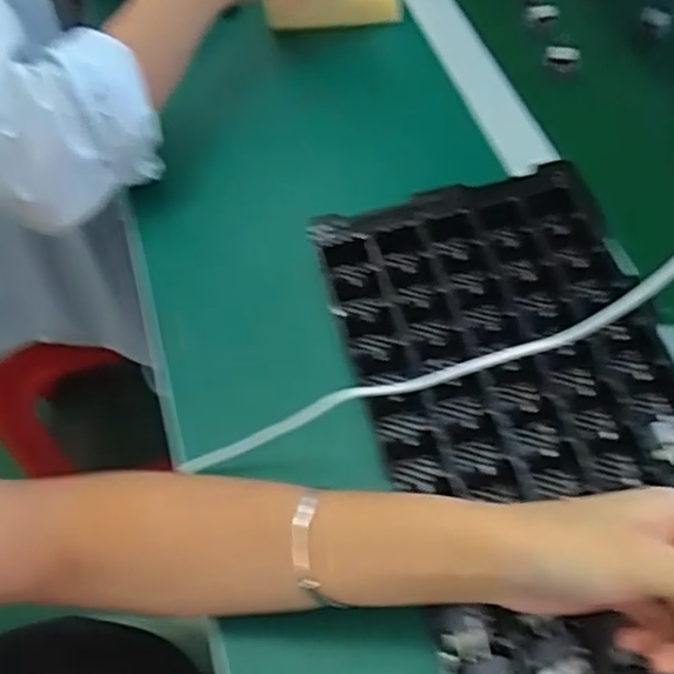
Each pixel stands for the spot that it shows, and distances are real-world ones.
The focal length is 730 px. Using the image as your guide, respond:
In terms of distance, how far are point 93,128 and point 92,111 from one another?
11mm

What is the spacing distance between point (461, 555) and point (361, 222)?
274 mm

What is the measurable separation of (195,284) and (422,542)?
1.436 ft

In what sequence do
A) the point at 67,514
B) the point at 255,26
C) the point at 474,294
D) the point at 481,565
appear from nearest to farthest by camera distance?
1. the point at 481,565
2. the point at 67,514
3. the point at 474,294
4. the point at 255,26

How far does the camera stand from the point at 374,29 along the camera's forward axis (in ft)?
2.32

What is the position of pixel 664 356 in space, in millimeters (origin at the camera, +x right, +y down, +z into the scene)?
(201, 12, 433)

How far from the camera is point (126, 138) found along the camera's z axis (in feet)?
1.80

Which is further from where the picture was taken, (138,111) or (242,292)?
(242,292)

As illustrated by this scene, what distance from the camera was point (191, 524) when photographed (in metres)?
0.37

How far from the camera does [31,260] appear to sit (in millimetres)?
741

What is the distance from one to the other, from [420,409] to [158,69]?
39.2 cm

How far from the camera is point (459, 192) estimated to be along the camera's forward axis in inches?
20.93

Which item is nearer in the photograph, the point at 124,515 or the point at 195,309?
the point at 124,515

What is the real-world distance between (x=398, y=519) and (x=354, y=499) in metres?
0.03

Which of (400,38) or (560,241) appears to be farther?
(400,38)

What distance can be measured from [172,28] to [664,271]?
50.3cm

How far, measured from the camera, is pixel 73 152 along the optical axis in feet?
1.76

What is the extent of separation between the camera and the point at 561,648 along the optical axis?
351mm

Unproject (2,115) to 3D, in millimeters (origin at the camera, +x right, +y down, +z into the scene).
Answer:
(-213, -140, 510)

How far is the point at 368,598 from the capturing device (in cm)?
35.4

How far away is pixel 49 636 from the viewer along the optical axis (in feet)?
1.56

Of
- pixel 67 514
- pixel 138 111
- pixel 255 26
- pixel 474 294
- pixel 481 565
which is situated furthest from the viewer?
pixel 255 26

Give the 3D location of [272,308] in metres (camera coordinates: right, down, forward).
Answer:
(-0.061, -0.025, 0.722)
